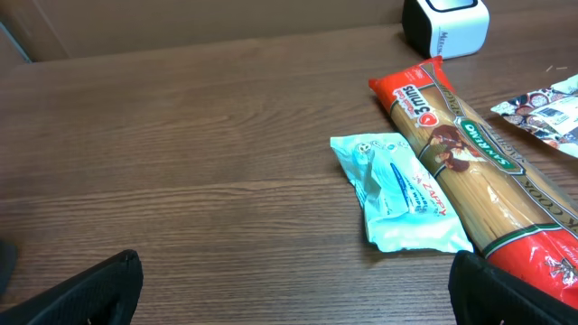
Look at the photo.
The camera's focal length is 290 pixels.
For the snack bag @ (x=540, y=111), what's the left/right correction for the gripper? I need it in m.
The side-to-side move that centers the gripper on the snack bag @ (x=540, y=111) is 0.269 meters right.
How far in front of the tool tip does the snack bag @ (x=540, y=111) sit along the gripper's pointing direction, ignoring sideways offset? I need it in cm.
The forward offset of the snack bag @ (x=540, y=111) from the gripper's fingertips along the gripper's axis is 23.4 centimeters.
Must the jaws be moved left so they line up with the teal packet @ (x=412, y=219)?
No.
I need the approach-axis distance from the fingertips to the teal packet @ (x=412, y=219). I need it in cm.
The along-axis distance from the fingertips to the teal packet @ (x=412, y=219) works out to 12.0 centimeters.
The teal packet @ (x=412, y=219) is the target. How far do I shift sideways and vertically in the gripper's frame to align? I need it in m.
Aligning the claw with the teal packet @ (x=412, y=219) in the gripper frame takes 0.098 meters right and 0.071 meters down.
